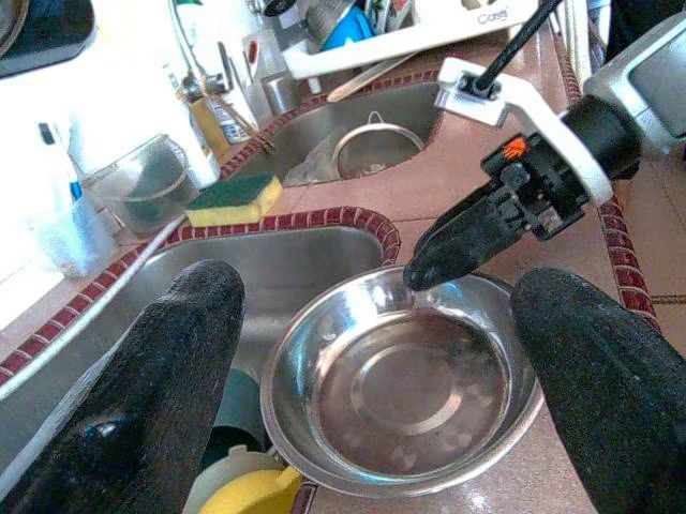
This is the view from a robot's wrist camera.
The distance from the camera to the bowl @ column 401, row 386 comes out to 240 millimeters.
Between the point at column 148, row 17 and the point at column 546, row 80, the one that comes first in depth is the point at column 546, row 80.
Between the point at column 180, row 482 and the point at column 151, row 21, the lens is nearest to the point at column 180, row 482.
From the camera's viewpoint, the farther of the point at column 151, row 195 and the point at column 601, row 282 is the point at column 151, row 195.
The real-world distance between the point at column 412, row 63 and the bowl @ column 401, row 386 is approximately 740 millimeters.
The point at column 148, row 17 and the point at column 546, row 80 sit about 567 millimeters from each other.
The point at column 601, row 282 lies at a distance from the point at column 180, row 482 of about 253 millimeters.
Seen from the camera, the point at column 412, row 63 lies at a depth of 830 millimeters.
